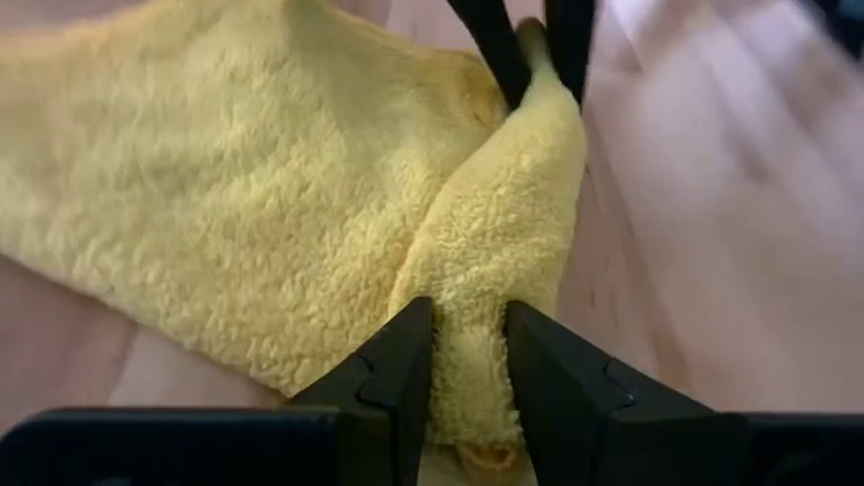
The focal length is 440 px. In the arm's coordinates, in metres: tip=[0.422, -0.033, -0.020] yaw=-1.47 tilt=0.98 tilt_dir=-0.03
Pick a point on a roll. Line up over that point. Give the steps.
Roll: pixel (493, 257)
Where the gripper would land: (476, 323)
Gap right in the picture ≈ 0.002 m
Gap up in the picture ≈ 0.014 m
Picture right, in the arm's axes = (cos(yaw), sin(yaw)) = (cos(-1.47), sin(-1.47)) = (0.101, -0.995)
Picture up, in the arm's axes = (-sin(yaw), cos(yaw)) = (0.995, 0.101)
Move = gap right × picture right + gap up × picture up = 0.002 × (0.101, -0.995) + 0.014 × (0.995, 0.101) = (0.014, -0.001) m
Target = tip + move = (0.422, -0.033) + (0.014, -0.001) = (0.436, -0.034) m
Length of the move = √(0.014² + (-0.001)²) = 0.014 m
Lined up before the move (within 0.02 m)? 0.014 < 0.02, so yes
